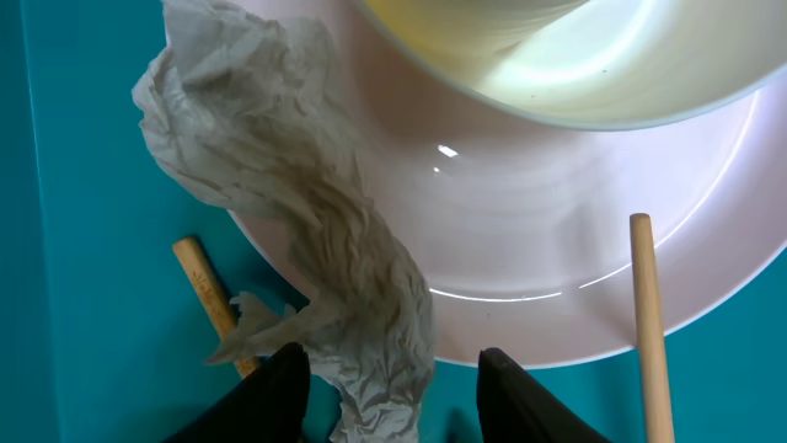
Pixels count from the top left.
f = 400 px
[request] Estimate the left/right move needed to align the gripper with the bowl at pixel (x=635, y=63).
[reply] Looks like 7.3 cm to the right.
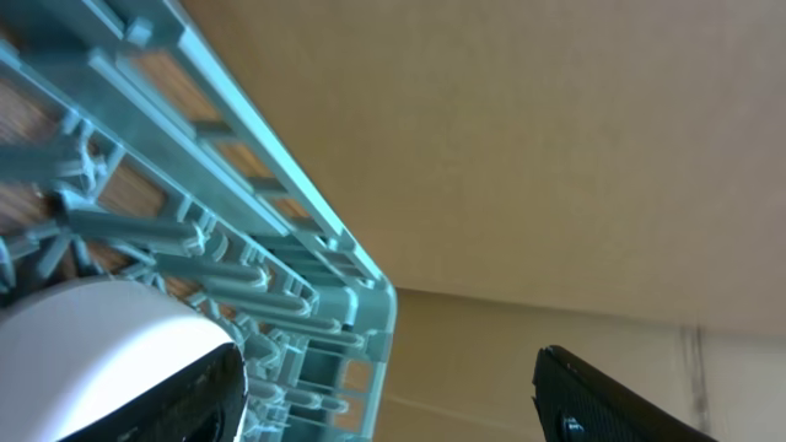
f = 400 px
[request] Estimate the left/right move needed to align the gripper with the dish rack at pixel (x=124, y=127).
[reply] Looks like 12.4 cm to the left.
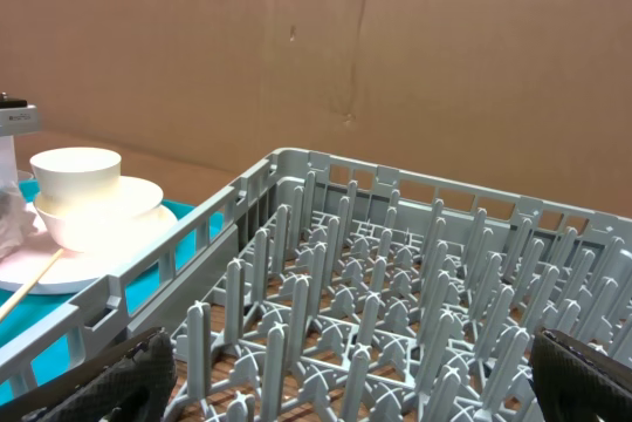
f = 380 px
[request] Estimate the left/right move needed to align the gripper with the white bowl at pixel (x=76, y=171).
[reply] Looks like 26.8 cm to the left.
